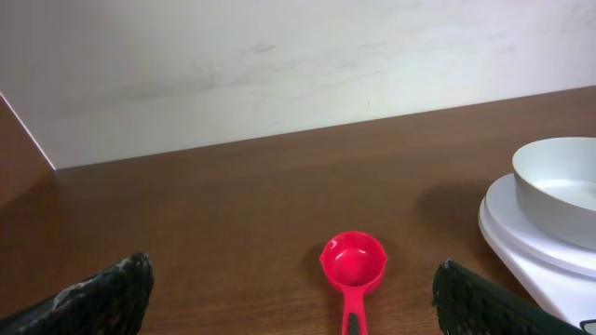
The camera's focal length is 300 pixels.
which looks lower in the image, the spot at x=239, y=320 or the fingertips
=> The spot at x=239, y=320 is lower in the image.
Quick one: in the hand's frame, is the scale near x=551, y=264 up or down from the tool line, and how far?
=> The gripper's vertical error to the scale near x=551, y=264, expressed in its own frame, is 105 mm down.
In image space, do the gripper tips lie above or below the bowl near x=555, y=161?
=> The gripper tips appear below the bowl near x=555, y=161 in the camera image.
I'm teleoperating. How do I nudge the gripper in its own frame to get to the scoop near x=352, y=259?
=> Go 55 mm right, 144 mm down and 162 mm forward.
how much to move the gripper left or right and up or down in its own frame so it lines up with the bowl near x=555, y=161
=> The sideways and vertical offset from the gripper's axis to the bowl near x=555, y=161 is 257 mm right and 53 mm down.
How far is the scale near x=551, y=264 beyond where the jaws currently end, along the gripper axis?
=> 113 mm ahead.
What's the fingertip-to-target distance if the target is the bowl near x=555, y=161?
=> Around 330 mm to the bowl near x=555, y=161.
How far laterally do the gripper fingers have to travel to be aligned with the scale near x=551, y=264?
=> Roughly 206 mm right for the scale near x=551, y=264.
